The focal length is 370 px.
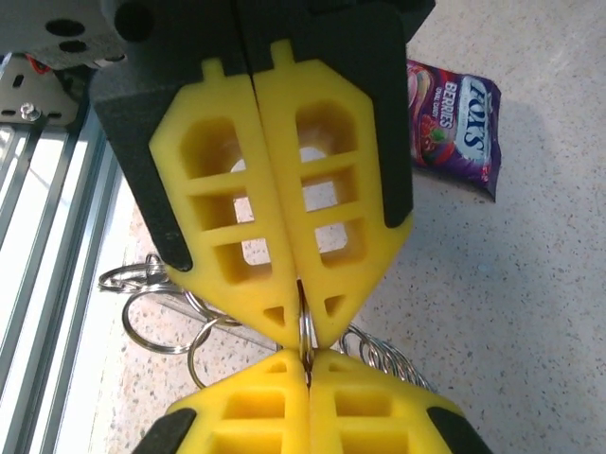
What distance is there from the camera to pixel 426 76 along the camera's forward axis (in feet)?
1.121

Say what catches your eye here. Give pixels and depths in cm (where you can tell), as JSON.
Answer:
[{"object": "candy bag", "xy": [453, 123], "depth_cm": 32.5}, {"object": "ring", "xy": [305, 333]}, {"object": "coil", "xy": [383, 357]}]

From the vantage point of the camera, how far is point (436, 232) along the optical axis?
0.311 meters

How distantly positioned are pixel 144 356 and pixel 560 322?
311 millimetres

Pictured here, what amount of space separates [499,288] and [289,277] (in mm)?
273

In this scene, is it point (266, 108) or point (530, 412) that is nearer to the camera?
point (266, 108)

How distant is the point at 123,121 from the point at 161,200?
1.5cm

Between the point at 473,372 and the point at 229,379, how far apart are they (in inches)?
9.67

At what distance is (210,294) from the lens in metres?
0.077

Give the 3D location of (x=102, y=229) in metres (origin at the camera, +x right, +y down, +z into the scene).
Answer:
(-0.154, -0.001, 0.282)

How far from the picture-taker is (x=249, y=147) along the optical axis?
0.066 m

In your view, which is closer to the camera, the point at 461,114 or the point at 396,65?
the point at 396,65

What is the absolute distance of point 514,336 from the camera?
280 millimetres

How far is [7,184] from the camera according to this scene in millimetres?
282

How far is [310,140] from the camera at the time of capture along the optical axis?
8.1cm

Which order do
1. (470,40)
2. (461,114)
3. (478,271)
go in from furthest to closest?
(470,40) > (461,114) > (478,271)

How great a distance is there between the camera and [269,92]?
0.206 ft

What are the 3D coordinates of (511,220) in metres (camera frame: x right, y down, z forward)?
(0.183, -0.009, 0.326)
